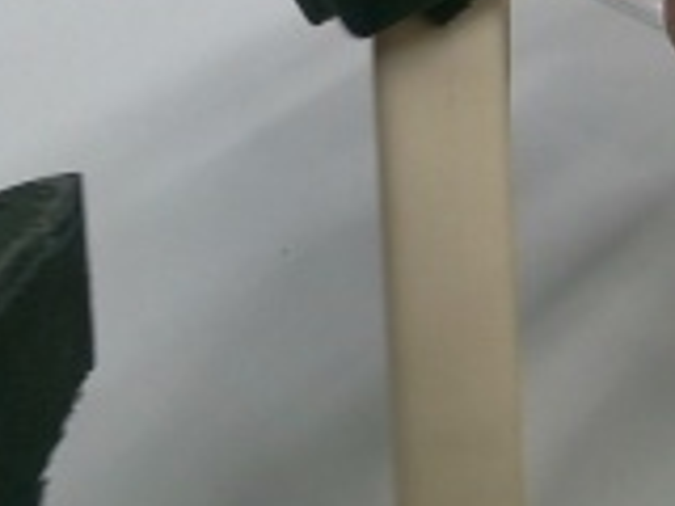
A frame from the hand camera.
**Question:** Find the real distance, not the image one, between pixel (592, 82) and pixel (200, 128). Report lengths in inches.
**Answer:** 4.7 inches

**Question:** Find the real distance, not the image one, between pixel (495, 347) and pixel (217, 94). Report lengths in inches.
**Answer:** 8.1 inches

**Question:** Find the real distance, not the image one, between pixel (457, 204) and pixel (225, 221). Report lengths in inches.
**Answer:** 6.6 inches

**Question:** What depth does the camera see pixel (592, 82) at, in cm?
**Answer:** 27.6 centimetres

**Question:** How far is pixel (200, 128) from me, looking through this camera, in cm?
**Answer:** 27.0 centimetres

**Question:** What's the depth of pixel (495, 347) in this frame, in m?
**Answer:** 0.088 metres

